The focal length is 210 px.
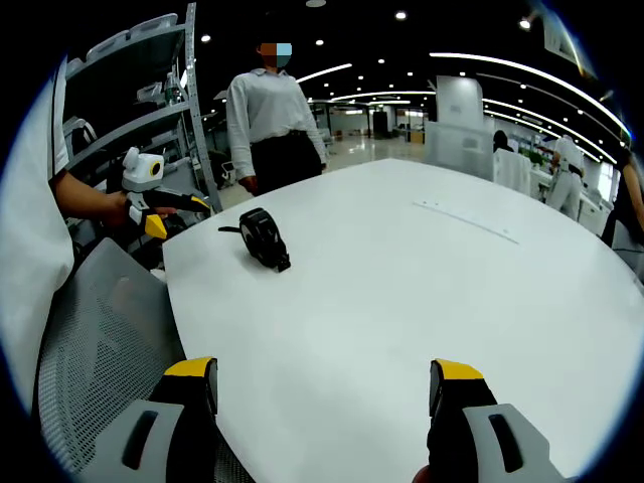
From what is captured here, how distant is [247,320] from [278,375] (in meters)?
0.102

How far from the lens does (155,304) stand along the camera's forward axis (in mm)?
279

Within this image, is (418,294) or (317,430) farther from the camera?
(418,294)

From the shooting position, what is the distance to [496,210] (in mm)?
406

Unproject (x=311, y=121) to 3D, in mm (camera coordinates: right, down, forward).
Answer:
(-74, -685, 952)

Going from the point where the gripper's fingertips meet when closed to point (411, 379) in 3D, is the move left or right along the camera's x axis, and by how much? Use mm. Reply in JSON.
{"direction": "right", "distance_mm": 76}

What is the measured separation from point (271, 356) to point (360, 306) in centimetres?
11.8

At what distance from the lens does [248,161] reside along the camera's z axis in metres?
0.887

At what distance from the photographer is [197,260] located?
1.370ft

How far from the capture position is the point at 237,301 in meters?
0.296

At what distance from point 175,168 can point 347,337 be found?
4.812 ft

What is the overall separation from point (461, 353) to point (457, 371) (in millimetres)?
122

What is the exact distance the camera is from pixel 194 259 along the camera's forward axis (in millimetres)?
423

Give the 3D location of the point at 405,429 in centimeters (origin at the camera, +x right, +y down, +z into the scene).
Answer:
(6.7, 14.9, 12.6)

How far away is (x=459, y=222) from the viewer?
0.376m

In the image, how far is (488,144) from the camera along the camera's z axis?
808 mm

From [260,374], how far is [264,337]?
53 millimetres

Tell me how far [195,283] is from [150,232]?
138 millimetres

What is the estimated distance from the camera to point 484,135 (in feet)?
2.637

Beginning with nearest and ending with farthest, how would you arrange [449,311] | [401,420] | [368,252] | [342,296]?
[401,420] < [449,311] < [342,296] < [368,252]

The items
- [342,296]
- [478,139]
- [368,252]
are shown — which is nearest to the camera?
[342,296]

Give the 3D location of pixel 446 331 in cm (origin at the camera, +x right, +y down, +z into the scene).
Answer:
(13.3, 8.7, 19.8)

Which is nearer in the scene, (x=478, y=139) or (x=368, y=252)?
(x=368, y=252)

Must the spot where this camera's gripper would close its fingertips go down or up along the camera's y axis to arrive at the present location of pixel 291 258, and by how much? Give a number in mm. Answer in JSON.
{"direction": "up", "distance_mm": 53}

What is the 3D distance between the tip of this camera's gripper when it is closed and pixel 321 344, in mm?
91

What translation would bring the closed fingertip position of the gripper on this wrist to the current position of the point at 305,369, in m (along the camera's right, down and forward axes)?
(-0.024, 0.053, 0.062)
